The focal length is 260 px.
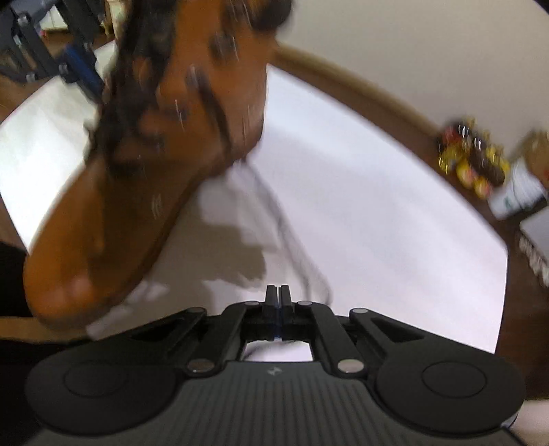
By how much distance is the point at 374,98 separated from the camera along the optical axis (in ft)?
4.766

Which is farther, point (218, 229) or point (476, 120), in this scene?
point (476, 120)

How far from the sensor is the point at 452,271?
0.225m

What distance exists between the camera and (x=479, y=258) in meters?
0.244

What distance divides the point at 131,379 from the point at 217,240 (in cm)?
14.7

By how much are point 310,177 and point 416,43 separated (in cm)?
154.1

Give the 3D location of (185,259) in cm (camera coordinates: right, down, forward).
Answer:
(-6.5, 1.8, 17.5)

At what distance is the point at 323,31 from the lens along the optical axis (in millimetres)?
1207

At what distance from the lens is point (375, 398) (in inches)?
1.74

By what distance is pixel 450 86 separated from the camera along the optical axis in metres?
1.119

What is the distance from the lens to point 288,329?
92mm

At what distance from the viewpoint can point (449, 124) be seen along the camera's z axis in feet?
4.336

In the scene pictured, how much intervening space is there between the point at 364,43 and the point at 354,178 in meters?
1.513

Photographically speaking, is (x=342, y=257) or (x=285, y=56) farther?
(x=285, y=56)

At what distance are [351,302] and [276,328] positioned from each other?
11.3 centimetres

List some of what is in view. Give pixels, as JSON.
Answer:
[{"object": "boot", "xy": [137, 172]}, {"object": "thin dark lace", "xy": [284, 226]}]

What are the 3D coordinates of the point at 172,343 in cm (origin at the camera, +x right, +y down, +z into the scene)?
(-2.9, 3.0, 6.1)

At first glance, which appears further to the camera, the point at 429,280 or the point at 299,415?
the point at 429,280
